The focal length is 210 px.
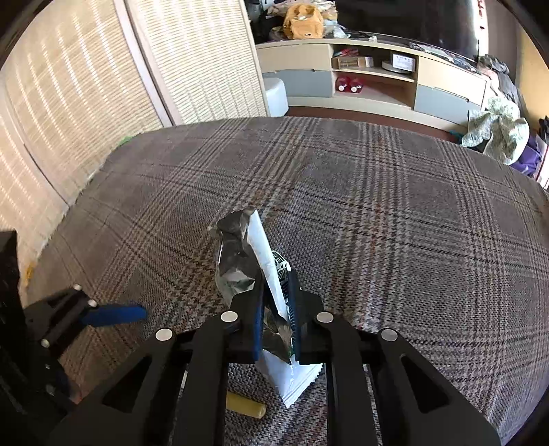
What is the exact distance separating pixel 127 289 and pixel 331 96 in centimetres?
135.9

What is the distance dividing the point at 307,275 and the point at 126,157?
18.23 inches

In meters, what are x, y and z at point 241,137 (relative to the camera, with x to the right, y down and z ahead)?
(-0.049, -0.133, 0.297)

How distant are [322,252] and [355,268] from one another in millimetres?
29

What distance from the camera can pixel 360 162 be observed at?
0.22 m

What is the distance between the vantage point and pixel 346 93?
108.4cm

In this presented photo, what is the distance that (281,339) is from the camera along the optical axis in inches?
3.56

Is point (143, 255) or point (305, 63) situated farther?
point (305, 63)

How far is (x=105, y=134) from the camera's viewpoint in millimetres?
442

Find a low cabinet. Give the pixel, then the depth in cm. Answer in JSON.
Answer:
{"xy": [377, 75], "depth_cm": 92.0}

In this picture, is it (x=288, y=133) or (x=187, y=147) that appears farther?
(x=187, y=147)

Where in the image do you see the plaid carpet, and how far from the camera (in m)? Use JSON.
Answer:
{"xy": [395, 213], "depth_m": 0.170}

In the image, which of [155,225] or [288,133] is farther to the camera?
[288,133]

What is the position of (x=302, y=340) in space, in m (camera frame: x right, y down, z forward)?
(0.010, 0.040, 0.065)

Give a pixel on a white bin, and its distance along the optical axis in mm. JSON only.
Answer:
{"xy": [275, 96], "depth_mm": 940}

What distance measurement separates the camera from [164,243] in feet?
0.65

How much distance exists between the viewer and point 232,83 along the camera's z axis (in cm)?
67.0

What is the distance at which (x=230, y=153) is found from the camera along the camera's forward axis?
0.896ft

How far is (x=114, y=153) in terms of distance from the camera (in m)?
0.42

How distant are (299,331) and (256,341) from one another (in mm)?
15

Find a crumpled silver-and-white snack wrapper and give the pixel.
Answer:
[250,254]
